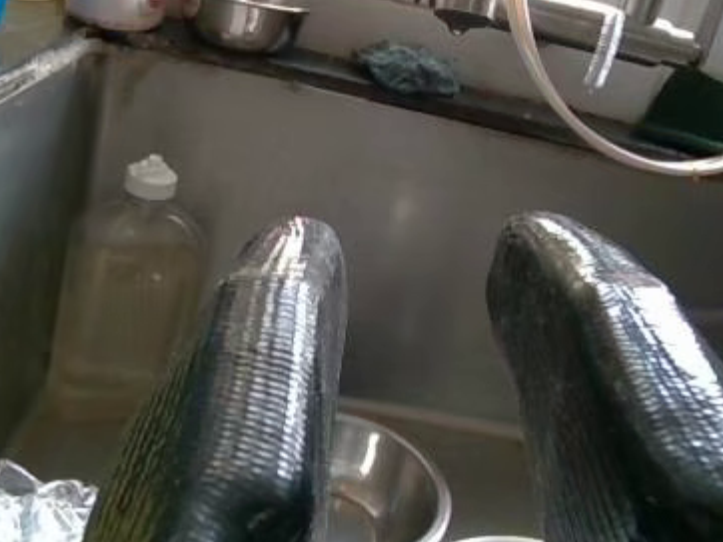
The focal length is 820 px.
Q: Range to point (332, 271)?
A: Approximately 8.7 cm.
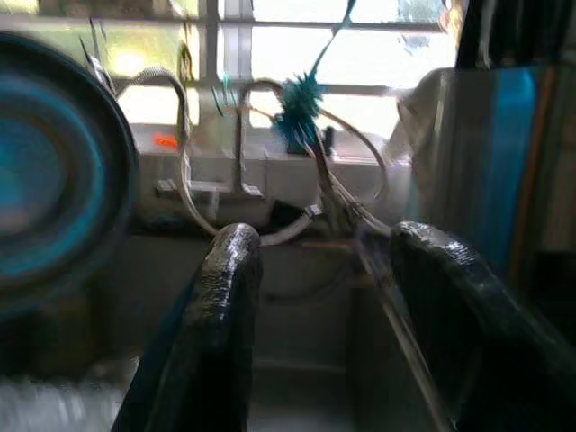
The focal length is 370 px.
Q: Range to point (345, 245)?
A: Approximately 58.8 cm.
